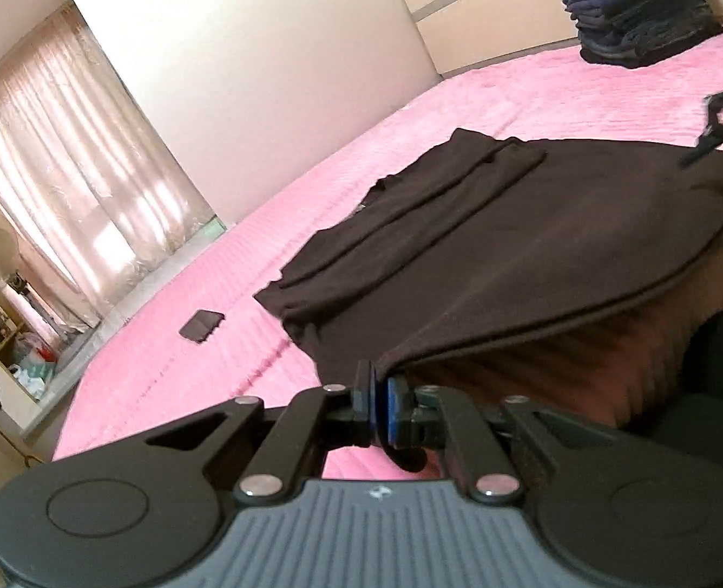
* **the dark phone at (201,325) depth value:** 32.1 in
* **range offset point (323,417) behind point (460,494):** 1.5 in
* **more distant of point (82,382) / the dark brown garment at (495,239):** point (82,382)
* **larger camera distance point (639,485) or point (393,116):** point (393,116)
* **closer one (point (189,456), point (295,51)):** point (189,456)
